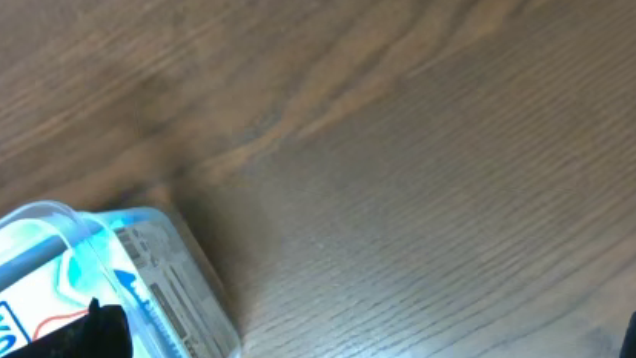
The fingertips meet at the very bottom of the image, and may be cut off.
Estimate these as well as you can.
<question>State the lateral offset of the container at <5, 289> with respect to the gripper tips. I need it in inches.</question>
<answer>left by 8.3 in</answer>
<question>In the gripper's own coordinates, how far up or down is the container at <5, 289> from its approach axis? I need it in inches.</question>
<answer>down by 4.3 in</answer>
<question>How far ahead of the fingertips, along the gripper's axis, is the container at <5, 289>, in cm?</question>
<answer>15.3 cm</answer>
